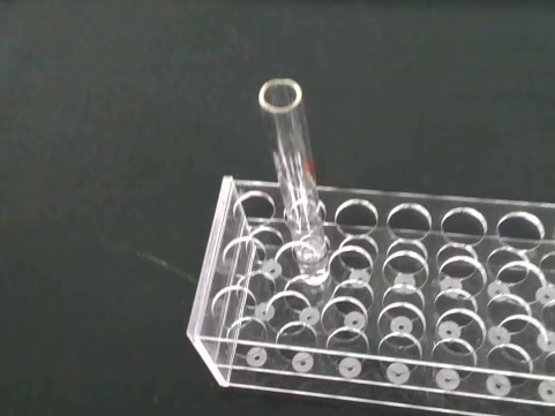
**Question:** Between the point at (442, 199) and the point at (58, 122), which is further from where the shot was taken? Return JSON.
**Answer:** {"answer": "point at (58, 122)"}

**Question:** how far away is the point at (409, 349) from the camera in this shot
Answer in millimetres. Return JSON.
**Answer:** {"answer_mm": 351}

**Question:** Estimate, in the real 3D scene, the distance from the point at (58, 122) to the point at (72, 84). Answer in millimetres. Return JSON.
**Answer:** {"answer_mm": 33}

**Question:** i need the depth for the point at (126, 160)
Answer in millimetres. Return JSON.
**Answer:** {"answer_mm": 445}

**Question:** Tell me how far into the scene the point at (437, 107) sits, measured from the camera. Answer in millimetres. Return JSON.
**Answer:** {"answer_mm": 436}

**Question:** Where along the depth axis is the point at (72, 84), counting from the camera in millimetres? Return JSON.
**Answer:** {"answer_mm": 485}

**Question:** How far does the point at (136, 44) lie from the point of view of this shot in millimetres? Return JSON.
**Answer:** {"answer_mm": 497}

